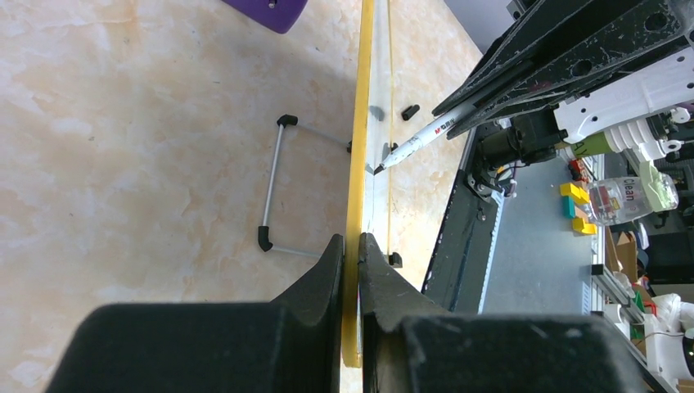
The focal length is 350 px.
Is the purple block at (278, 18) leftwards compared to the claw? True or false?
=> True.
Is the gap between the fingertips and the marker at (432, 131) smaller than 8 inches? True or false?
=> True.
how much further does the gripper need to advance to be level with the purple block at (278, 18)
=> Depth-wise, along the approach, the purple block at (278, 18) lies in front of the fingers by 13.3 inches.
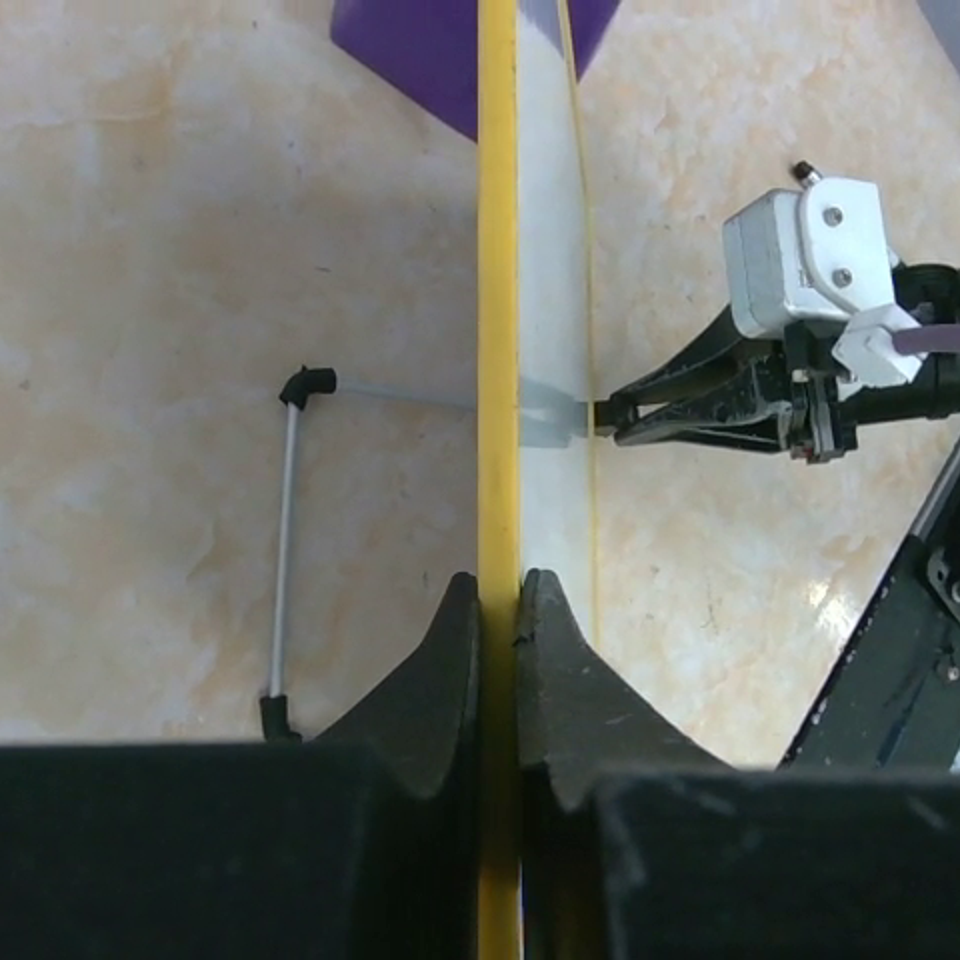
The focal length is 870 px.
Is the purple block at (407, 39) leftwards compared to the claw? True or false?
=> True.
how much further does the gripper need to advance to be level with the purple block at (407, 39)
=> Depth-wise, along the approach, the purple block at (407, 39) lies in front of the fingers by 12.3 inches.
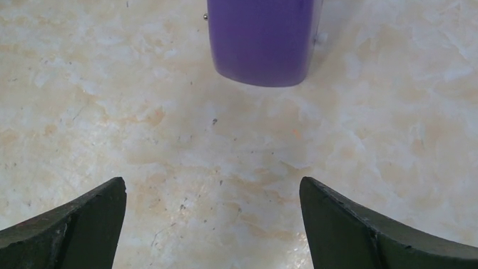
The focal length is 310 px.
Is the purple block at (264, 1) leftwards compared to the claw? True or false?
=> False.
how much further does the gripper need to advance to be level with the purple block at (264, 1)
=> Depth-wise, along the approach, the purple block at (264, 1) lies in front of the fingers by 4.2 inches.
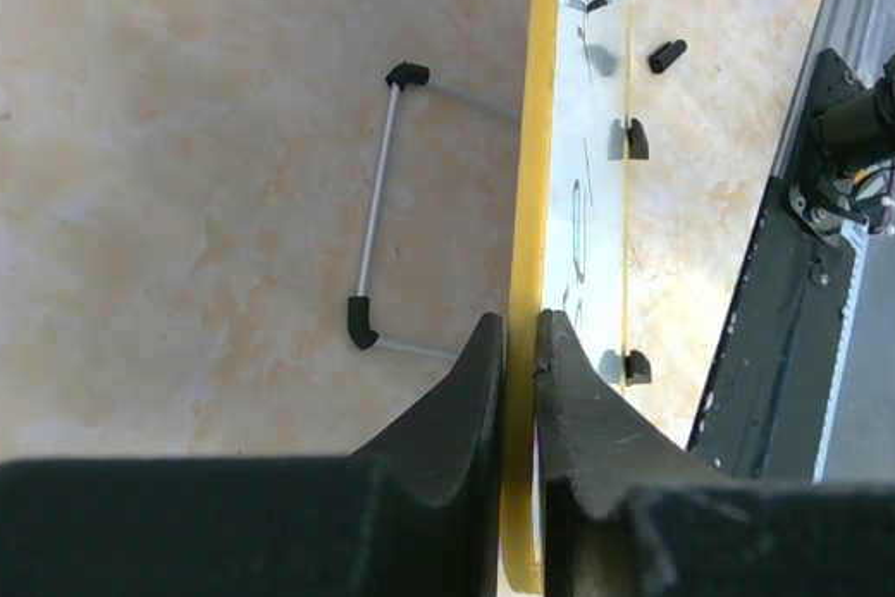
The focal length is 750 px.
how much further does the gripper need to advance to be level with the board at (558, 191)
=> Depth-wise, along the approach, the board at (558, 191) lies in front of the fingers by 1.3 inches.
